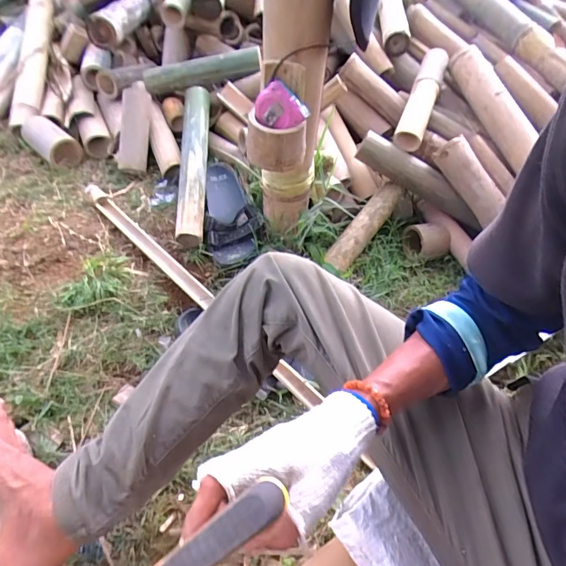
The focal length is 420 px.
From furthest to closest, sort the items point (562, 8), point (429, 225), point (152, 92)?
point (562, 8)
point (152, 92)
point (429, 225)

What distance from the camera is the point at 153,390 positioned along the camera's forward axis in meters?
0.529

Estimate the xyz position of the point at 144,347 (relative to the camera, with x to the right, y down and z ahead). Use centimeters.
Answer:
(-25.6, 12.0, 78.0)

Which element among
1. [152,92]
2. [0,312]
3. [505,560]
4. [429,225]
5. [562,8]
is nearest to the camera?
[505,560]

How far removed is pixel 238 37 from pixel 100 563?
1236mm

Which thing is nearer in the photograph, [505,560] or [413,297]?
[505,560]

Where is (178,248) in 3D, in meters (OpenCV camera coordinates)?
(-0.223, -0.074, 0.896)

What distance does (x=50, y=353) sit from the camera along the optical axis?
74.2cm

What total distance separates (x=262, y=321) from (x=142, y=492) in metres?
0.250

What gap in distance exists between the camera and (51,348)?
74.8 centimetres

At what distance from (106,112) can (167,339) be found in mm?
666

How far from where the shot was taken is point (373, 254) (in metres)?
0.946

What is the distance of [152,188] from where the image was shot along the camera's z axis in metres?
0.990

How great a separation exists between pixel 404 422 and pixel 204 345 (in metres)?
0.256

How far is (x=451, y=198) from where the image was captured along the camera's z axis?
3.242 feet

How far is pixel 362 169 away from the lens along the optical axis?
1.030m

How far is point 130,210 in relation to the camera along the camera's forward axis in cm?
93.7

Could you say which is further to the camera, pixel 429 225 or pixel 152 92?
pixel 152 92

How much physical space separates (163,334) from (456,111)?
865 mm

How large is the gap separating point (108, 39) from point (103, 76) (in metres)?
0.122

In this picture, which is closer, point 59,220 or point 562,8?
point 59,220

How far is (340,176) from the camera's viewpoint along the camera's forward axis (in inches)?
38.48

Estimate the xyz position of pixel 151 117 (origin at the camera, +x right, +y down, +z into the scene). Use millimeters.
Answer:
(-320, -406, 1031)
